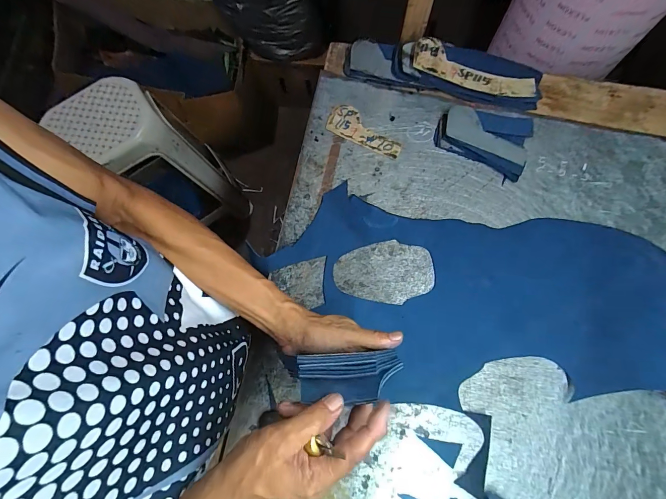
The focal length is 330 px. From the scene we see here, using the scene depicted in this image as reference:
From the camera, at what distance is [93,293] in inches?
8.83

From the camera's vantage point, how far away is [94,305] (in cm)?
22.6

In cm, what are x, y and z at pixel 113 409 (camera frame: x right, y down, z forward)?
(-14.0, 10.2, 21.1)

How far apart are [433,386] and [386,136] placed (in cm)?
39.0

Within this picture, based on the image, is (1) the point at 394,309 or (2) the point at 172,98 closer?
(1) the point at 394,309

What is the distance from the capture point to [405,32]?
0.568 metres

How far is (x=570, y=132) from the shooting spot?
1.807 ft

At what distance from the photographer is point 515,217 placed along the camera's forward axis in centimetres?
51.3

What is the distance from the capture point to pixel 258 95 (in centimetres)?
156.2

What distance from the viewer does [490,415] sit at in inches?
17.31

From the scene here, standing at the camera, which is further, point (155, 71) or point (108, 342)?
point (155, 71)

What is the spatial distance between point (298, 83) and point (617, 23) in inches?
45.95

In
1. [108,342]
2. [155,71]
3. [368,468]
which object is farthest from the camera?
[155,71]

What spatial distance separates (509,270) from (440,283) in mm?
103

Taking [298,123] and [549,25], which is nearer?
[549,25]

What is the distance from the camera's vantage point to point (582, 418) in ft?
1.452

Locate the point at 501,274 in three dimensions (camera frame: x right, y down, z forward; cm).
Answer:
(24.6, 3.7, 48.7)

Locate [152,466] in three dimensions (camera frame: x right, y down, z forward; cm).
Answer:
(-14.2, 17.1, 26.2)

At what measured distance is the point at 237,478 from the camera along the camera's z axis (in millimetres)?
257

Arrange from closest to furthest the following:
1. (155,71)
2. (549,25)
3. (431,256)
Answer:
1. (431,256)
2. (549,25)
3. (155,71)

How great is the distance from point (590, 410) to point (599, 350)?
0.081 m

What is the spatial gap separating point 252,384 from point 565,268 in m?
0.471

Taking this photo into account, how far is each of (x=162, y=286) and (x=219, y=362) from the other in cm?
9.5
